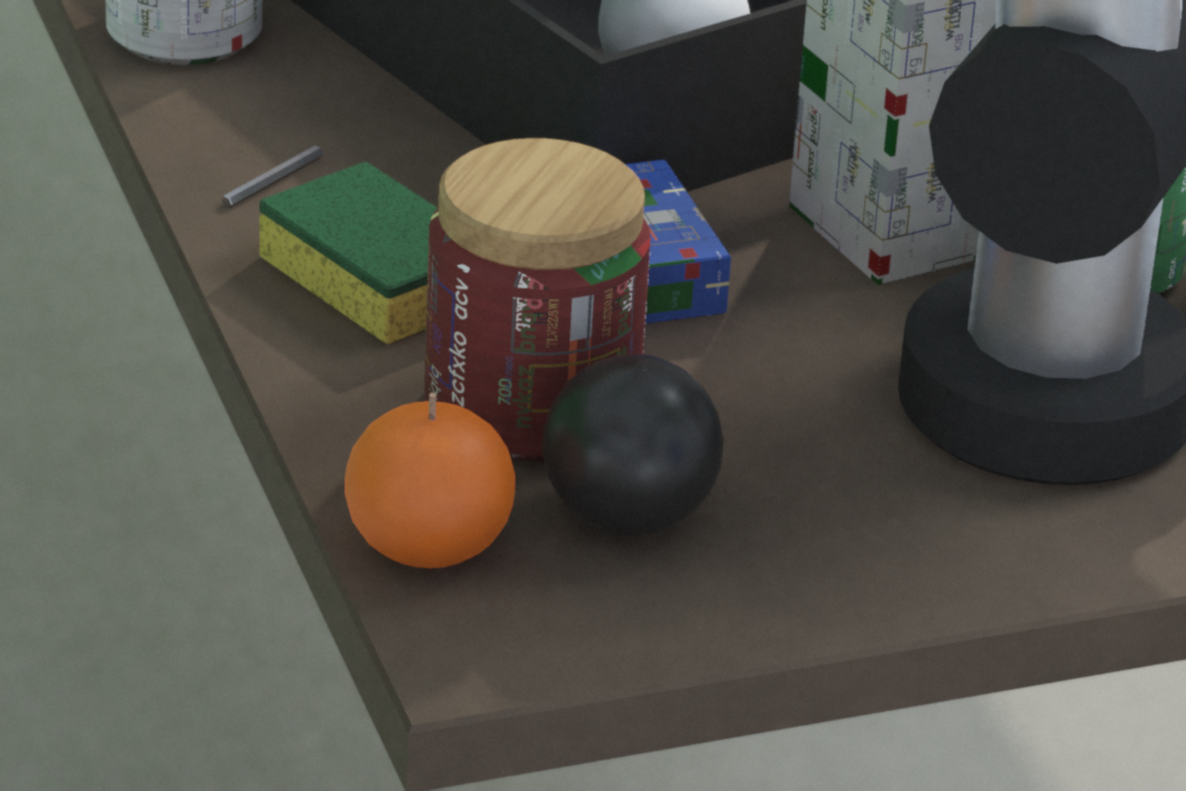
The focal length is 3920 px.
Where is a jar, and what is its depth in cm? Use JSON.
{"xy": [532, 279], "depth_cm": 144.4}
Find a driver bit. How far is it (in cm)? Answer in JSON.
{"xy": [271, 177], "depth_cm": 165.5}
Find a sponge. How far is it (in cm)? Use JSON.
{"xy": [354, 246], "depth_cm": 156.4}
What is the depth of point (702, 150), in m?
1.664
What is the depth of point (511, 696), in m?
1.365
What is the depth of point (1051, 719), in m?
2.504
